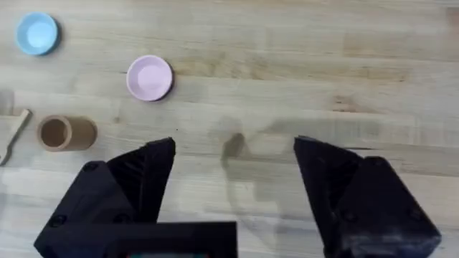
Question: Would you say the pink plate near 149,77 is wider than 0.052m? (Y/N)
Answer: Y.

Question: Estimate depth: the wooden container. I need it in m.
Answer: About 0.443m.

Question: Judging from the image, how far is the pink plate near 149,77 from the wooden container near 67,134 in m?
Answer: About 0.168m.

